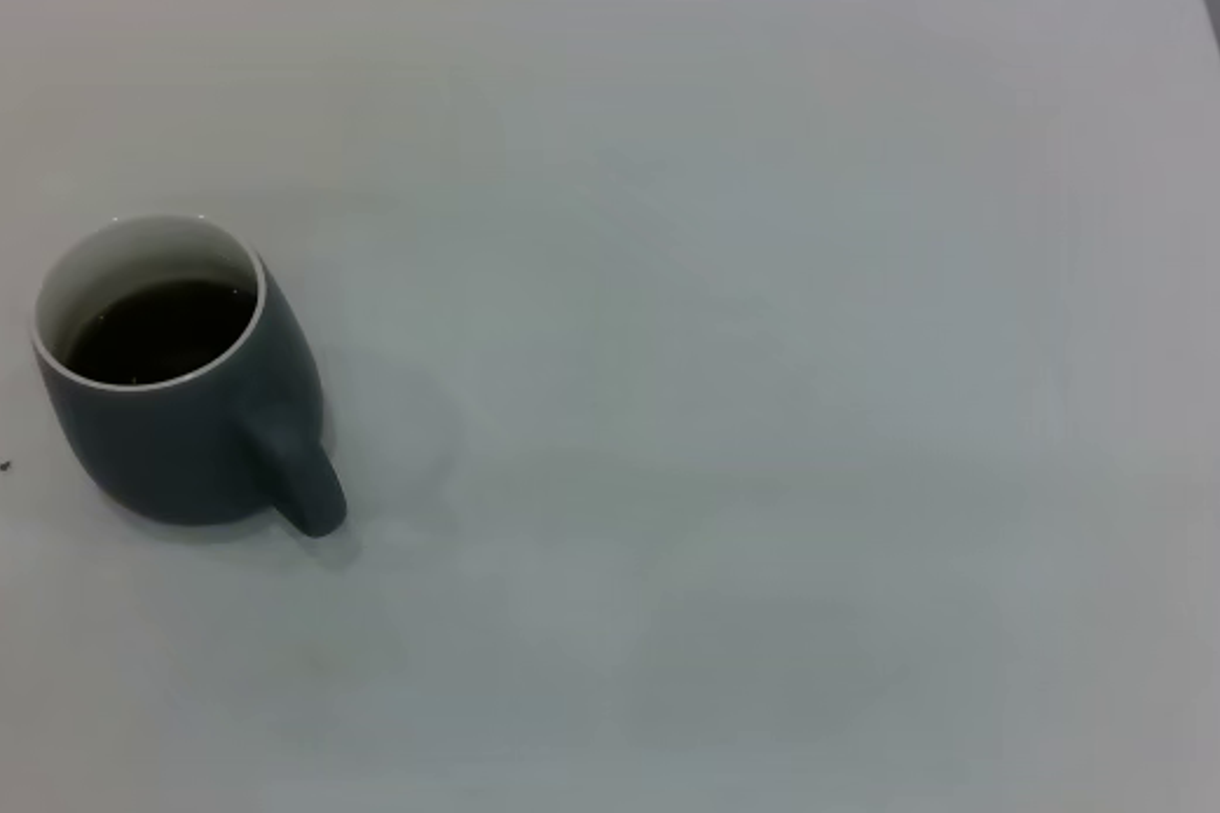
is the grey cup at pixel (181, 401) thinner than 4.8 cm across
no
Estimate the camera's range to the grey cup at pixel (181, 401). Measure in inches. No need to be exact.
~19 in
